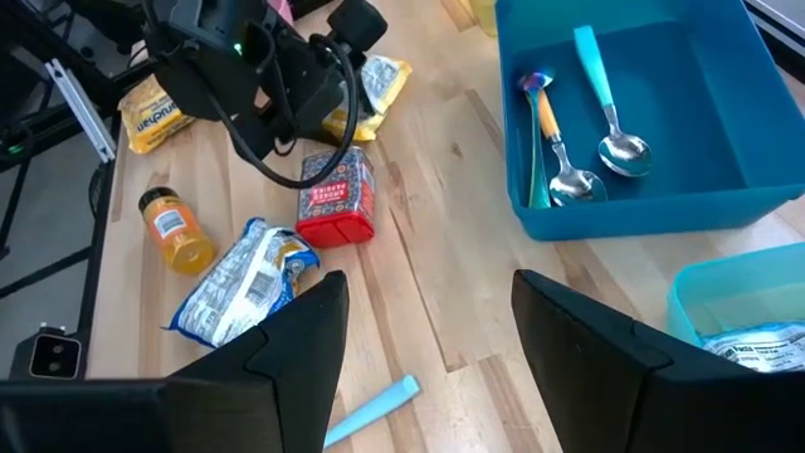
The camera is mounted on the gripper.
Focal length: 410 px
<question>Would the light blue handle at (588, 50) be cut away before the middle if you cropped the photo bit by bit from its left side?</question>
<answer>no</answer>
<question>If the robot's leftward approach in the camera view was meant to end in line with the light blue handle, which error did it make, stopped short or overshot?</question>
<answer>overshot</answer>
